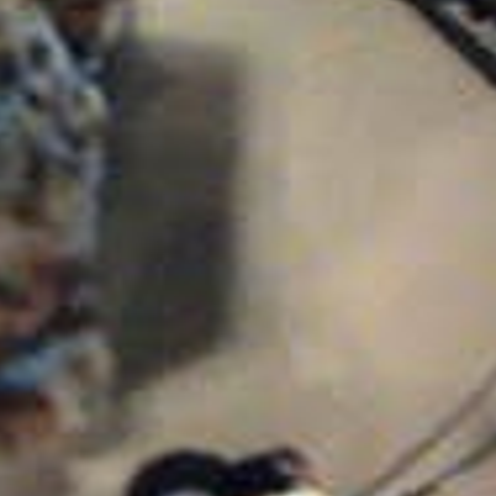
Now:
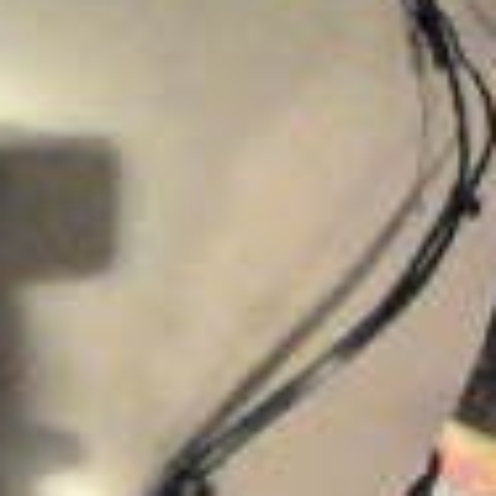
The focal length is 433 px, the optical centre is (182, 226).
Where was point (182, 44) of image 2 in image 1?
[309, 210]
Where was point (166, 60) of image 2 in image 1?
[290, 228]
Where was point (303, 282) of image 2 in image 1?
[370, 427]
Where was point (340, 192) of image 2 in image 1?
[429, 350]
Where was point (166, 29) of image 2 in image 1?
[296, 193]
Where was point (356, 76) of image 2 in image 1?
[476, 234]
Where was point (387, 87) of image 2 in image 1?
out of view
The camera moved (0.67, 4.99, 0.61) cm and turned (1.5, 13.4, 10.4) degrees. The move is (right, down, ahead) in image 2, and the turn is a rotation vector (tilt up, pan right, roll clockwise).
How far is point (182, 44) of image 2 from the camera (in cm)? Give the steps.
Match in image 1: (309, 210)
Lens distortion: too large to triangulate
Depth by eye ≈ 12.4 cm
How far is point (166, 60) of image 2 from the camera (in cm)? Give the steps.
Match in image 1: (290, 228)
Lens distortion: too large to triangulate
Depth by eye ≈ 12.2 cm
